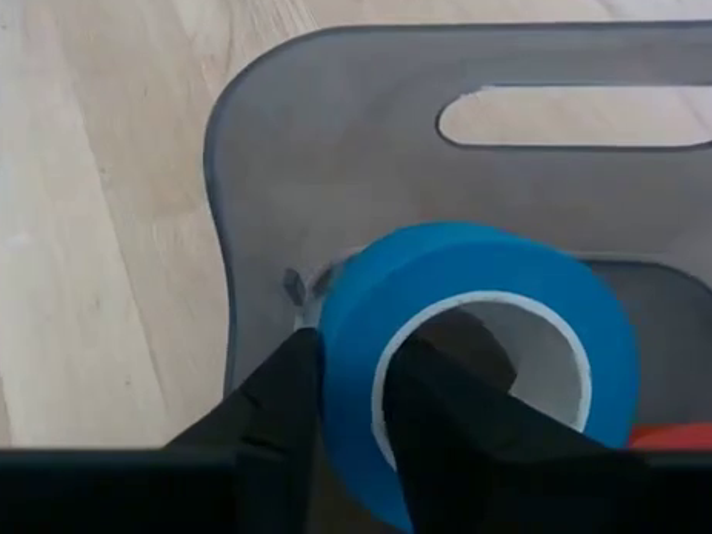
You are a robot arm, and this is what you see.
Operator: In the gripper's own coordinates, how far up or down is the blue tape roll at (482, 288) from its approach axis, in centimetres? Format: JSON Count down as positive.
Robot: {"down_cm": -1.9}
